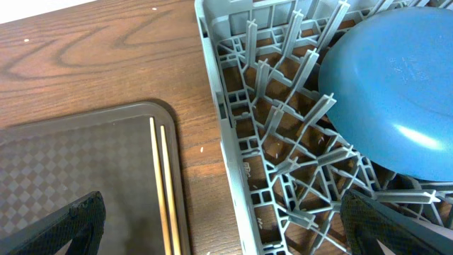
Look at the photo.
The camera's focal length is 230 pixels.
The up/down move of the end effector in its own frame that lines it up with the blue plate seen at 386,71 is 1 inch up.
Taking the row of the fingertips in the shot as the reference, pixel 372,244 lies below it.
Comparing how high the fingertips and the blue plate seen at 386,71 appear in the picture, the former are lower.
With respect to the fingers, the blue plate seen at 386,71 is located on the right.
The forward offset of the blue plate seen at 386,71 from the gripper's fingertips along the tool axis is 6 inches.
